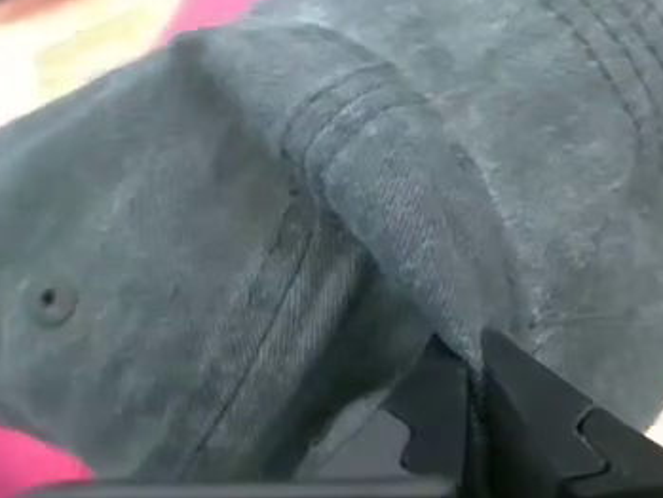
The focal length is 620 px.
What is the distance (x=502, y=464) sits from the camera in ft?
0.26

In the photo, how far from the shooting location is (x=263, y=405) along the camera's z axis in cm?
11.5

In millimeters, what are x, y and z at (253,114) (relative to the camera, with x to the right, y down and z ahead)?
(-13, -23, 110)

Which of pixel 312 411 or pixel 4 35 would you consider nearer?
pixel 312 411

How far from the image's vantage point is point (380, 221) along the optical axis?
0.10 metres

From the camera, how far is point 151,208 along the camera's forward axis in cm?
11.9

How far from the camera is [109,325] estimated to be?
121 mm

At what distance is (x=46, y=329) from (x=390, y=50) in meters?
0.08

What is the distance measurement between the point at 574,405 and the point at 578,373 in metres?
0.05

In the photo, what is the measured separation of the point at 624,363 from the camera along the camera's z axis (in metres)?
0.12

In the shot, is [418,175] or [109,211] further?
[109,211]

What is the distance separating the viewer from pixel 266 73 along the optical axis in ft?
0.36

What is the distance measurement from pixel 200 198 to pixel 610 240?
81 mm

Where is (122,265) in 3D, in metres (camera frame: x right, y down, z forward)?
(-0.038, 0.003, 0.120)

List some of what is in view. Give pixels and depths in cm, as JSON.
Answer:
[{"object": "hat", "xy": [375, 158], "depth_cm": 10.1}]

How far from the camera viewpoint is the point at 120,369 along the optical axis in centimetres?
12.0

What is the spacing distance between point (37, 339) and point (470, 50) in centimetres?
9.8

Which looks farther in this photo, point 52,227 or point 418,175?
point 52,227
